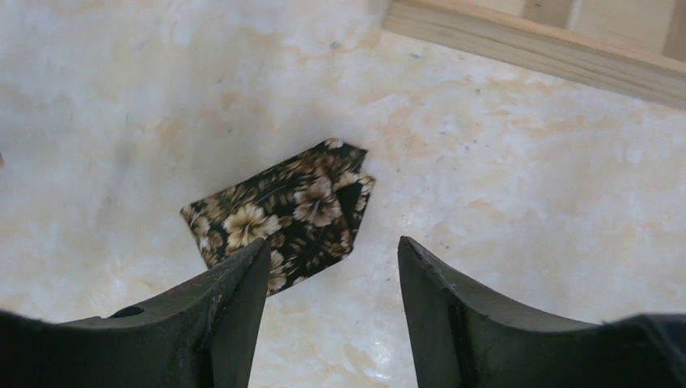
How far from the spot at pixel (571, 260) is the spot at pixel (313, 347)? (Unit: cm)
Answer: 20.9 cm
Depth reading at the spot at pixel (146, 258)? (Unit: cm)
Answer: 25.0 cm
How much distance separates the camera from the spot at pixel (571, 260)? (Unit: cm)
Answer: 26.8 cm
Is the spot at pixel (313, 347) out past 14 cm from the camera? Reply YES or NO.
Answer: YES
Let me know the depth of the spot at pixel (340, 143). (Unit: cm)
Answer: 25.3 cm
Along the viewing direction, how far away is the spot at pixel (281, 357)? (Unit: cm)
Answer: 25.8 cm
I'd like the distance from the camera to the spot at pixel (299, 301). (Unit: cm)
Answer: 25.7 cm
